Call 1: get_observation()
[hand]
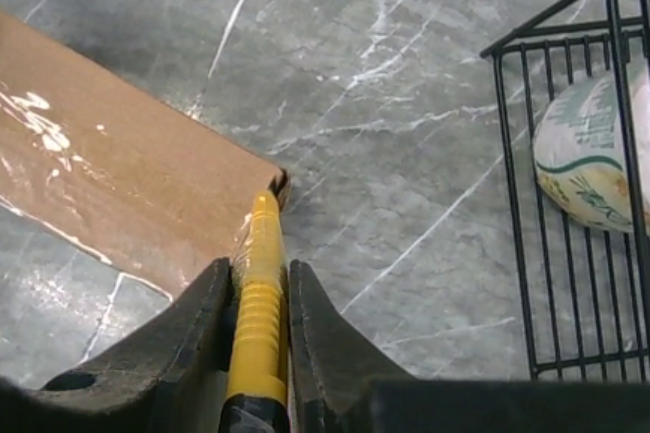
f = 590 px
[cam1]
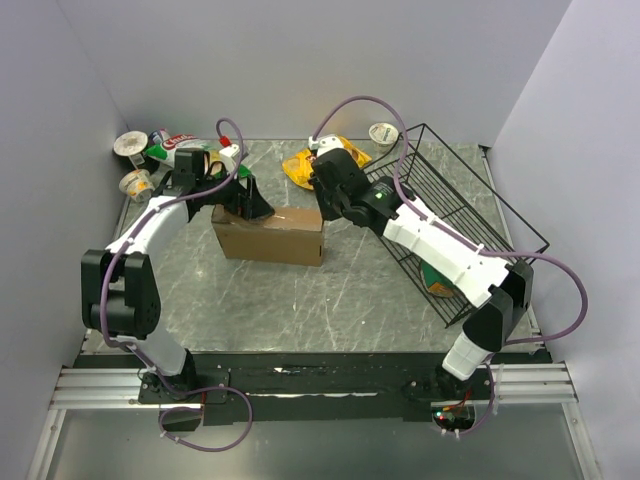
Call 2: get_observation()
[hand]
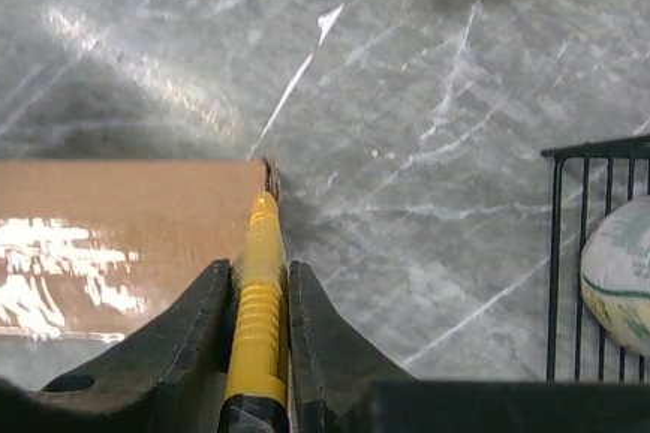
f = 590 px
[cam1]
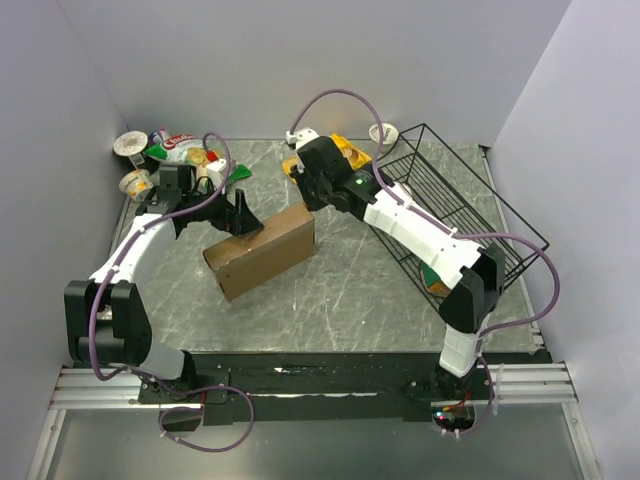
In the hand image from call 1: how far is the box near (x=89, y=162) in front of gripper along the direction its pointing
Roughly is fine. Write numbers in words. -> Six centimetres
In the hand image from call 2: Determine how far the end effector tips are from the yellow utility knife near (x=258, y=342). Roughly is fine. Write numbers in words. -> Four centimetres
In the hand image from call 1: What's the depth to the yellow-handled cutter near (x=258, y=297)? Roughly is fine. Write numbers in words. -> Twelve centimetres
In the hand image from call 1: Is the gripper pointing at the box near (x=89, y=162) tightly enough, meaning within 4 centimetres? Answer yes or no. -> No
